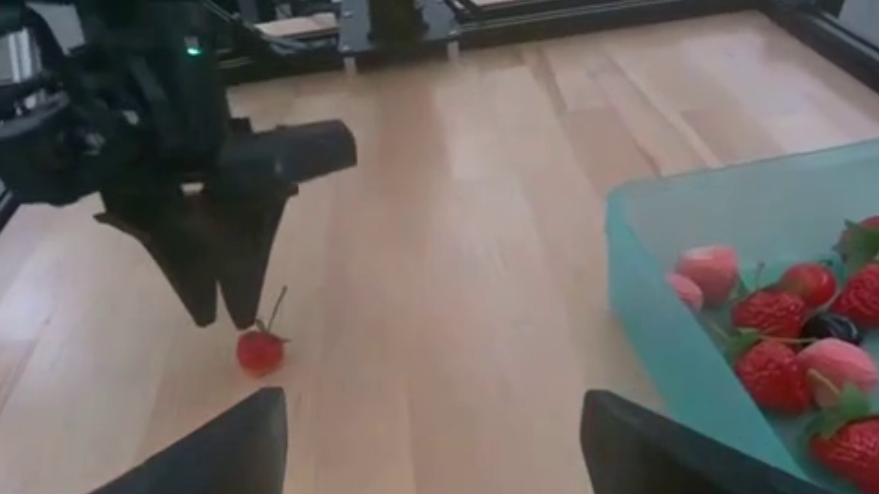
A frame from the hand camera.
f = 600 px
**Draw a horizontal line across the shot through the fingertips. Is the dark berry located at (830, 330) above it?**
Yes.

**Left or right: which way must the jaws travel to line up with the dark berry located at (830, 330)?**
Relative to the end effector, the dark berry located at (830, 330) falls on the right.

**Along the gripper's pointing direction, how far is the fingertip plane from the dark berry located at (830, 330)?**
The along-axis distance from the fingertips to the dark berry located at (830, 330) works out to 0.165 meters.

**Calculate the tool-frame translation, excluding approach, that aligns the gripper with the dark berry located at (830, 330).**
The alignment correction needed for the dark berry located at (830, 330) in the gripper's frame is 0.198 meters right and 0.045 meters down.

